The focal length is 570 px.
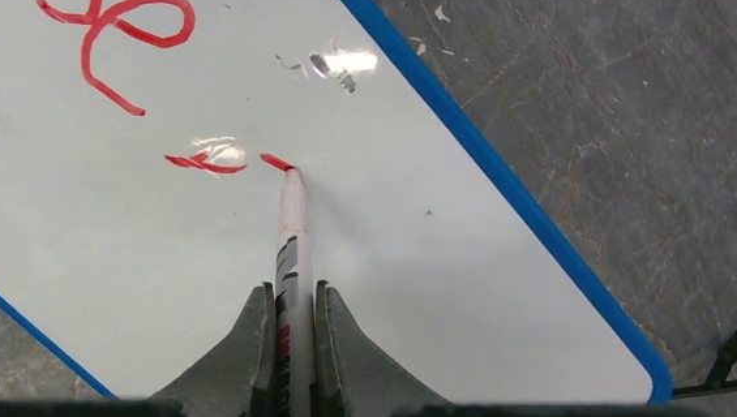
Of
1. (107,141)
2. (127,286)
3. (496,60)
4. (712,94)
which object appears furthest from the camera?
(712,94)

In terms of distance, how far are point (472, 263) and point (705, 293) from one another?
12.41 inches

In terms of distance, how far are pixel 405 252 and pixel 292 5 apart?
8.4cm

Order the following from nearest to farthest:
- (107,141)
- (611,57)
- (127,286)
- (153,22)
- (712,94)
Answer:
(153,22) < (107,141) < (127,286) < (611,57) < (712,94)

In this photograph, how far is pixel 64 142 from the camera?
0.191 metres

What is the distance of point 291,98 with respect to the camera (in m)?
0.169

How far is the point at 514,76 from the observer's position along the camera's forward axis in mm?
364

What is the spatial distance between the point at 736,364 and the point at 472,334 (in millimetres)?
324

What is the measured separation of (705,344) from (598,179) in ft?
0.494

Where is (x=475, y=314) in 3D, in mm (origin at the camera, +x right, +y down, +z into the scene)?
(36, 36, 194)

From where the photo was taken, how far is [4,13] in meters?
0.172

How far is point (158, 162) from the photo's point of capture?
188 mm

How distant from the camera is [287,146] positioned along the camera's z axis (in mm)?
177

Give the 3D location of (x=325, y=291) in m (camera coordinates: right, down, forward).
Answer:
(-0.011, 0.020, 0.136)

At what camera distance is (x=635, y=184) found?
39.9 cm

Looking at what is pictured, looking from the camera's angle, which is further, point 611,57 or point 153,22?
point 611,57

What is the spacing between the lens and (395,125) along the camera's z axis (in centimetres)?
16.8

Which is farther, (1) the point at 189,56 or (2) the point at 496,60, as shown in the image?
(2) the point at 496,60

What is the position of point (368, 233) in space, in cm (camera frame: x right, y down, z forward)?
(0.0, 0.9, 18.7)

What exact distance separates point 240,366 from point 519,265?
117mm

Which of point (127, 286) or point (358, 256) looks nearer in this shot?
point (358, 256)

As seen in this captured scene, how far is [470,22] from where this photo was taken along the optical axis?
13.88 inches

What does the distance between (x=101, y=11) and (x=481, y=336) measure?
0.535 ft
